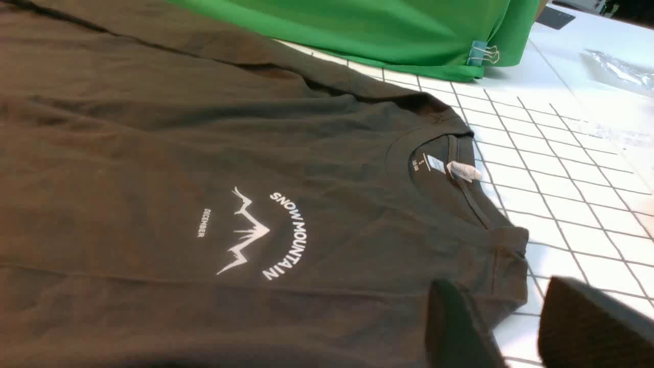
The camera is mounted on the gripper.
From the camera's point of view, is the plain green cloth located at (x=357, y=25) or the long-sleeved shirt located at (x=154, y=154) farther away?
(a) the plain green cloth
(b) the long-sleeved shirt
a

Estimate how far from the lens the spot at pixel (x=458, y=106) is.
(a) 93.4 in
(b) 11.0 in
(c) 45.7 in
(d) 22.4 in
d

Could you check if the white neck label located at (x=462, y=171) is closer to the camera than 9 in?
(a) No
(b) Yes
a

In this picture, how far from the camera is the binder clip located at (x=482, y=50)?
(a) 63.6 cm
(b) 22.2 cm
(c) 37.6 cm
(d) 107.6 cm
a

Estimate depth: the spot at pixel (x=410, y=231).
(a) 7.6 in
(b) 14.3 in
b

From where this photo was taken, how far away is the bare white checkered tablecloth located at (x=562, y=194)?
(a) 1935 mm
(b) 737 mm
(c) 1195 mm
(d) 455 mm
d

